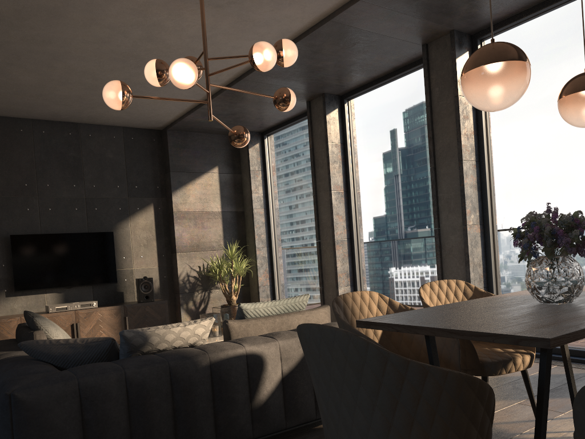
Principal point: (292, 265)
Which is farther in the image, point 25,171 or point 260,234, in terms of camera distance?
point 260,234

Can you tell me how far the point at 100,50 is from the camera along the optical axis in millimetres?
4647

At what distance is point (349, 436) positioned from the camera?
145 centimetres

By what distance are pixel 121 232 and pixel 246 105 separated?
252cm

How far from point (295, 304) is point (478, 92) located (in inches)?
71.2

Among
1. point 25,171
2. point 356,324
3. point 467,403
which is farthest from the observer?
point 25,171

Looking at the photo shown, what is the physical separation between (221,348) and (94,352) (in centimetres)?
64

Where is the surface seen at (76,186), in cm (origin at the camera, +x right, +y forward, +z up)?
(-292, 684, 108)

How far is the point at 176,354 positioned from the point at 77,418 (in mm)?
530

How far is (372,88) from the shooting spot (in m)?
5.95

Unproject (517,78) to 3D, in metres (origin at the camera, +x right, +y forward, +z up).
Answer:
(0.77, 1.73, 0.64)

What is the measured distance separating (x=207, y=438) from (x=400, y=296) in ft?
12.3

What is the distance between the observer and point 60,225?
6.71m

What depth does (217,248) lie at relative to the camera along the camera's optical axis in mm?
7806

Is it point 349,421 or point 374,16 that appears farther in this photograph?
point 374,16

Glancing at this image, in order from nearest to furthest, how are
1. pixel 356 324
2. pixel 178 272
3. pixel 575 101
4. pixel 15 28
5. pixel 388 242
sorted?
1. pixel 356 324
2. pixel 575 101
3. pixel 15 28
4. pixel 388 242
5. pixel 178 272

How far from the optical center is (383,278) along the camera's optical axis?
6027 mm

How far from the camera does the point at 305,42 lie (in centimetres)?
468

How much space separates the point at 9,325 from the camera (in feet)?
19.3

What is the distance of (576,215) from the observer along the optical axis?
198 cm

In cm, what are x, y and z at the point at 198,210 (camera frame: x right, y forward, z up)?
(-142, 764, 83)

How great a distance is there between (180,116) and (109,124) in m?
1.04

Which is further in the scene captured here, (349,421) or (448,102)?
(448,102)
